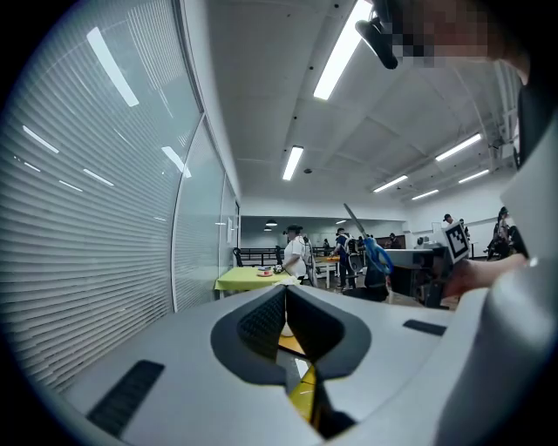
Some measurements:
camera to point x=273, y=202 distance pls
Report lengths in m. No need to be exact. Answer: approximately 4.34 meters
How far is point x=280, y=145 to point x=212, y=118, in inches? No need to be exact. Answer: approximately 86 inches
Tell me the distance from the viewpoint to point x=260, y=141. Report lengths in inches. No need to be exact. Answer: approximately 113 inches
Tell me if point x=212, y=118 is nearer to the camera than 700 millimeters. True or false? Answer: false
